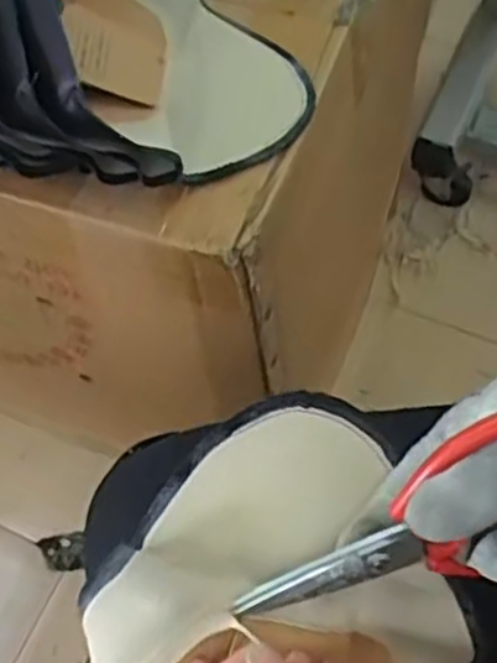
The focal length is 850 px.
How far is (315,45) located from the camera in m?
0.598

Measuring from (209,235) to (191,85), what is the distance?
0.108m

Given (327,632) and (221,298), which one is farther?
(221,298)

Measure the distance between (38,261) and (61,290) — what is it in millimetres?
35

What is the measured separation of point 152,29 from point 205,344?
0.759 feet

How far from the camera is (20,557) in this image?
3.517 ft

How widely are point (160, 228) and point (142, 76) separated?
10.2 centimetres

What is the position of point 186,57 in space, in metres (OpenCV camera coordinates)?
(-0.042, -0.186, 0.570)

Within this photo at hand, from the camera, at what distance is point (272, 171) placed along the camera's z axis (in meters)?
0.552

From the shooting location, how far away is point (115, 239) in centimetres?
55.3

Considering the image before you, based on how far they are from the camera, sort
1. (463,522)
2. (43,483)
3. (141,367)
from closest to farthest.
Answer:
(463,522) → (141,367) → (43,483)

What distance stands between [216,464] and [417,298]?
85.1cm

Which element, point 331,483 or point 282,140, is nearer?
point 331,483

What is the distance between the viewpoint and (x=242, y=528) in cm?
39.6

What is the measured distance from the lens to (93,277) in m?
0.619

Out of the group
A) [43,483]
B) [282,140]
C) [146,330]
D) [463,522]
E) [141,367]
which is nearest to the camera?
[463,522]

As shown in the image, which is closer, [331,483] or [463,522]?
[463,522]

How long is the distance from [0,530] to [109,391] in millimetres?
388

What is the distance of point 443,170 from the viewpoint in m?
1.167

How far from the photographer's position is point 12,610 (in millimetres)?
1044

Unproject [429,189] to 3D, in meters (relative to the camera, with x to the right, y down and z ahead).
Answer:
(0.267, -0.209, 1.237)

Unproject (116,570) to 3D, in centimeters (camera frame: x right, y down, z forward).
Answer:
(-5.7, 10.4, 37.6)

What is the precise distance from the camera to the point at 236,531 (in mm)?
396
